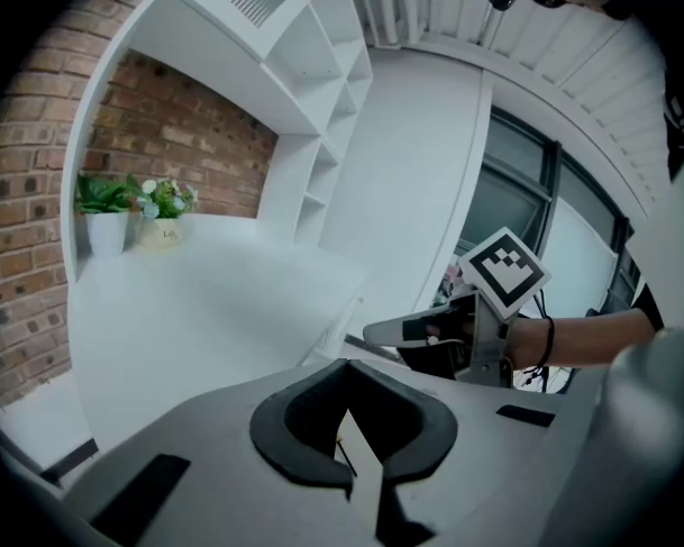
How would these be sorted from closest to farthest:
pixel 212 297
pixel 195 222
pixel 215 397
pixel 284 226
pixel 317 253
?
pixel 215 397 < pixel 212 297 < pixel 195 222 < pixel 284 226 < pixel 317 253

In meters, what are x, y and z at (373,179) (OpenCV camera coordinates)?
(0.218, -0.661, 1.090)

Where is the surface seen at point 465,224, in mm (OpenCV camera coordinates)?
(1103, -448, 1293)

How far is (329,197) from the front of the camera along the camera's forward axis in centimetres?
92.0

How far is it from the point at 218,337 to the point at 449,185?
139.7 cm

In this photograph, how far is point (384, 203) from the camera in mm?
1110

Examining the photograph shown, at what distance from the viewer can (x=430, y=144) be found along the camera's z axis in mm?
951

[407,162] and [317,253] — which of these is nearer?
[317,253]

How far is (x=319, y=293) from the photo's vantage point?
394 mm

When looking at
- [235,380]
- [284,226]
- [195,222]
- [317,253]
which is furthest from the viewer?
[317,253]

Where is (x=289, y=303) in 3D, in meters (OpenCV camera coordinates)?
(-0.100, 0.058, 0.312)

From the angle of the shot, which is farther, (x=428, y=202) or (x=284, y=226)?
(x=428, y=202)

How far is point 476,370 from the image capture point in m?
0.11

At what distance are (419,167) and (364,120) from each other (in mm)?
546

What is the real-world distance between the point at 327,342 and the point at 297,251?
47.2cm

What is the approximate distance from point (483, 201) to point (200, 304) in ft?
6.32

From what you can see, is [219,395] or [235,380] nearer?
[219,395]

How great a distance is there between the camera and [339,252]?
1251 millimetres

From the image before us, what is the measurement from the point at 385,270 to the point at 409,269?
16.9cm

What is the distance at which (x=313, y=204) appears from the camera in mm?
936

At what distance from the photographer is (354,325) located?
1.34 m

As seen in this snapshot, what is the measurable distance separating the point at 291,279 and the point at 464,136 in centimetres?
151.3

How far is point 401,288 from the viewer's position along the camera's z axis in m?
1.20
